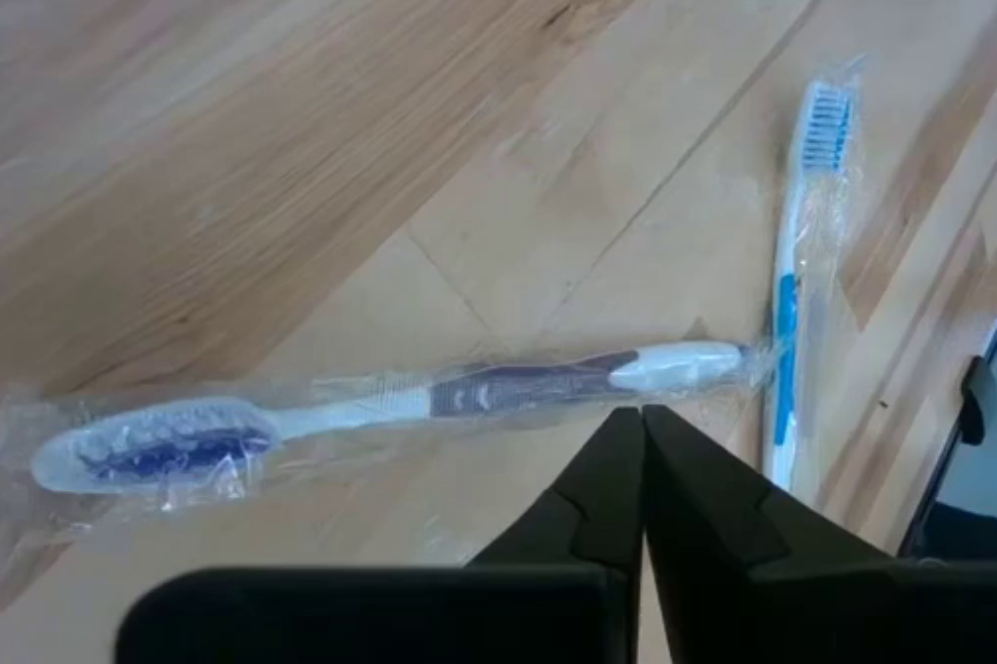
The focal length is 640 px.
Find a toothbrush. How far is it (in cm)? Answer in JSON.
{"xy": [161, 444], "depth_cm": 9.5}
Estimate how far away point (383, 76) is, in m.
0.13
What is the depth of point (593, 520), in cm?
6.6
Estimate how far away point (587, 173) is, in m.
0.16
